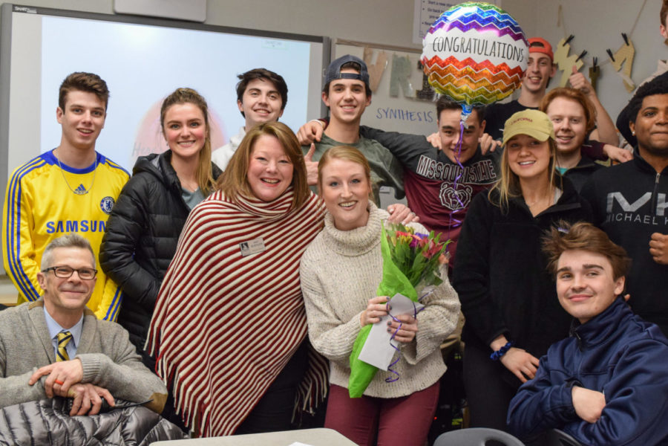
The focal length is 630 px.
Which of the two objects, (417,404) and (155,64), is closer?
(417,404)

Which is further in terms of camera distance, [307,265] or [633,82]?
[633,82]

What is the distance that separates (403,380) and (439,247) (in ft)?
1.55

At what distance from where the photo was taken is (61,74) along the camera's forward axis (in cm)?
346

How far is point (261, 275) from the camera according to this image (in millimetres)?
2203

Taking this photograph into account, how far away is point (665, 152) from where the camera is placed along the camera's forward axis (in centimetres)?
228

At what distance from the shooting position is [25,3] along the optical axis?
133 inches

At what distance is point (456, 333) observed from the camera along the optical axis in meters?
2.82

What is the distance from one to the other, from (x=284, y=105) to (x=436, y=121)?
4.97ft

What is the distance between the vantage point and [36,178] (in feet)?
8.16

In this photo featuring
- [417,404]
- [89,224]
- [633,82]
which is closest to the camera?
[417,404]

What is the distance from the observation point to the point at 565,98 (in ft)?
8.84

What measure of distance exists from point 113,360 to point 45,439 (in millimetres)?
486

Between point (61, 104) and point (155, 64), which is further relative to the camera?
point (155, 64)

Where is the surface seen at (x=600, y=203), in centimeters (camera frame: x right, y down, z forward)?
(100, -7, 238)

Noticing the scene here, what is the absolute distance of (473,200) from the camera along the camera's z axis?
2367mm

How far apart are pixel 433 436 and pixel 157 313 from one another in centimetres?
133

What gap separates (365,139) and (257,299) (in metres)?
0.99

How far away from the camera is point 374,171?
9.00ft

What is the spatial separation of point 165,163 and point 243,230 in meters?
0.55

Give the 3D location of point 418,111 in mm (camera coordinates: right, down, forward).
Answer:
(562, -745, 4234)

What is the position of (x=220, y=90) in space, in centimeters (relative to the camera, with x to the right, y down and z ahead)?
(-68, -80, 383)

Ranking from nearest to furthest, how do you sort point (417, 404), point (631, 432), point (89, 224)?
point (631, 432) < point (417, 404) < point (89, 224)
